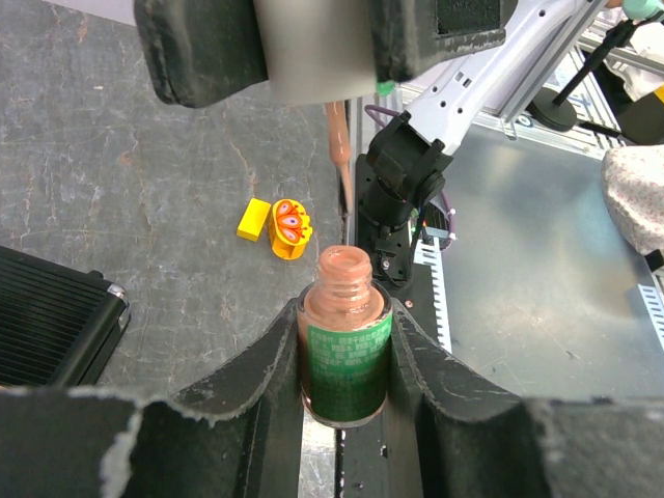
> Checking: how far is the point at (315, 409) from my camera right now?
The point at (315, 409) sits about 116 millimeters away.
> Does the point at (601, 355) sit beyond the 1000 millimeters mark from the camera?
no
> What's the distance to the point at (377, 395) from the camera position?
114 millimeters or so.
